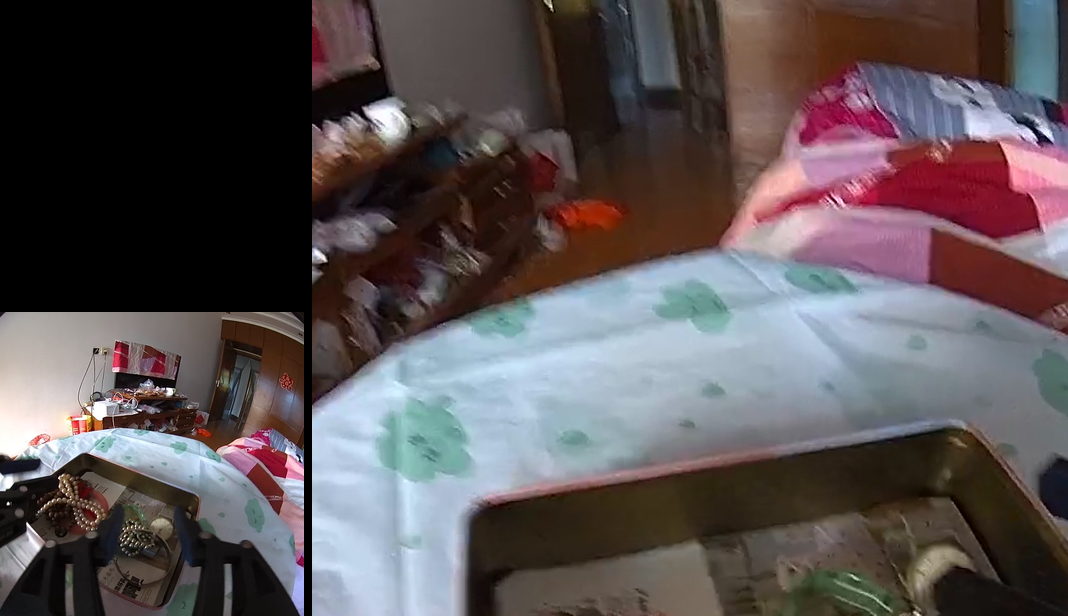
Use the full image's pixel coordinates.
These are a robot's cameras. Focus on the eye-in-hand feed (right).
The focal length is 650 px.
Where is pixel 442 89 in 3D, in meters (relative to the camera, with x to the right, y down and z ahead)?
(-0.845, -0.853, 2.181)

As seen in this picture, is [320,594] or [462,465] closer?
[320,594]

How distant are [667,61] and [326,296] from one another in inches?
162.09

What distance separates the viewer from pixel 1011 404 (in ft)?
1.033

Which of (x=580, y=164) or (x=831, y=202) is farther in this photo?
(x=580, y=164)

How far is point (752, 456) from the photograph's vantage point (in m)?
0.222

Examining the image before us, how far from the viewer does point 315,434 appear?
0.950 feet

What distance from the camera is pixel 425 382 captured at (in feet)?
1.073

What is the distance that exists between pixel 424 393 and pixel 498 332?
7.0 cm

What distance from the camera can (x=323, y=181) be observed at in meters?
1.159

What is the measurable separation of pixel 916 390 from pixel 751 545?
0.143 metres

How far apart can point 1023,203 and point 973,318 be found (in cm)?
46.2

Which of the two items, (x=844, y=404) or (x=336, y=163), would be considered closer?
(x=844, y=404)

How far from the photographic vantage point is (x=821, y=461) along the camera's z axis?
0.754 feet

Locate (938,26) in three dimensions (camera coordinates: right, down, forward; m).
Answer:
(1.185, -1.334, 2.612)

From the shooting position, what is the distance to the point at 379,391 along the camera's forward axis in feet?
1.054

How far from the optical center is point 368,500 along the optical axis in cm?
24.8
